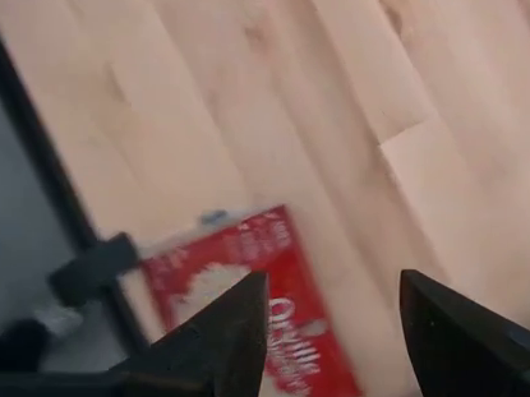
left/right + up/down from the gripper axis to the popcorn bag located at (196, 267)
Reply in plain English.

Move the gripper 7.8 centimetres left and 6.9 centimetres down.

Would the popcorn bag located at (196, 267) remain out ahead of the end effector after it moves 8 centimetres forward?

Yes

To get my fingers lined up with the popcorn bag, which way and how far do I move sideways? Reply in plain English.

That's 7.8 centimetres left.

